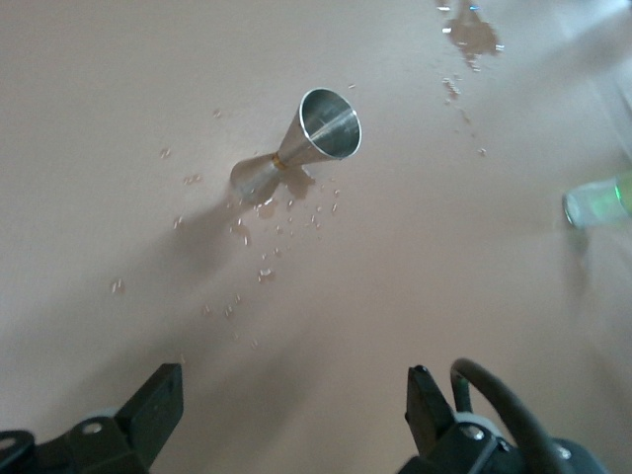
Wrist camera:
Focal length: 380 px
How much distance separates the camera from point (567,140)?
Answer:
about 77.1 cm
I want to know how far point (301,268) is from the camera.
Answer:
about 34.4 cm
Distance of point (101,421) from the lens?
Answer:
about 11.3 cm
Estimate how far from the lens point (151,152) is.
Answer:
about 29.0 cm
Is point (493,108) nearer the camera than point (33,276), or is it the reverse?
Answer:
point (33,276)
